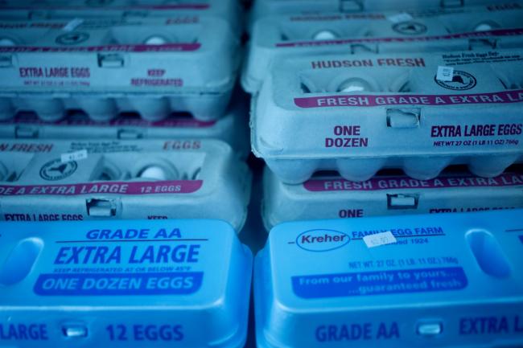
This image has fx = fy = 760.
the blue printed label seen at (380, 283) span (mm):
118
the white price sticker seen at (379, 239) real-world length (mm):
22
the white price sticker seen at (379, 239) distance from the blue printed label seen at (380, 283) (mm):
43
